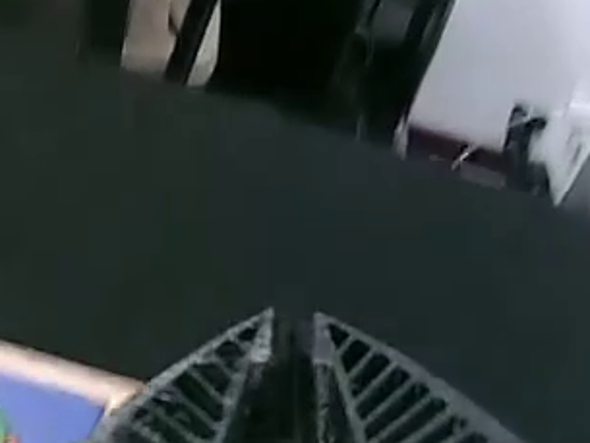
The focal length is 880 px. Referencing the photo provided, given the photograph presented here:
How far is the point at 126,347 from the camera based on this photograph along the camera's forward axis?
354mm

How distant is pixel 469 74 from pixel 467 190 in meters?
1.193

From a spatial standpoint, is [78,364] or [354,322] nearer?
[78,364]

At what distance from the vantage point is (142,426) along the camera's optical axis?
101mm

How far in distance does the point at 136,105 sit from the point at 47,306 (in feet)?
0.503

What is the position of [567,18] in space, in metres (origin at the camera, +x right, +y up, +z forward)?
(0.441, 0.329, 1.384)

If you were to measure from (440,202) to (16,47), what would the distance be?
0.250 metres

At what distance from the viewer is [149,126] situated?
0.470m

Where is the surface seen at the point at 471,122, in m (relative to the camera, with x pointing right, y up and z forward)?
(0.339, 0.190, 1.665)

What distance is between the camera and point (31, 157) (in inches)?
16.96

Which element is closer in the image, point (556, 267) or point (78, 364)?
point (78, 364)

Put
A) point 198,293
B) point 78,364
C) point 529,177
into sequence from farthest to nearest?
point 529,177 > point 198,293 > point 78,364

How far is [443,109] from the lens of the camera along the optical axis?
168.8 cm

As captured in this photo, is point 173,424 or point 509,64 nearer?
point 173,424

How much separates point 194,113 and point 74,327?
0.168 m

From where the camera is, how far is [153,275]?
1.270 feet

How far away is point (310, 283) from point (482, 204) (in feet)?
0.424

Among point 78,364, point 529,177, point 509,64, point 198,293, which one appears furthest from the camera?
point 509,64

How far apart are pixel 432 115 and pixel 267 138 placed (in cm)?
126.3

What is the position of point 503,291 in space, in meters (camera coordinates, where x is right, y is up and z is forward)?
(0.103, -0.034, 0.429)

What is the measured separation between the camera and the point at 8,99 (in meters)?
0.462

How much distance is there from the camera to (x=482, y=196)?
487 millimetres

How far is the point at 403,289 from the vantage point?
0.415 metres
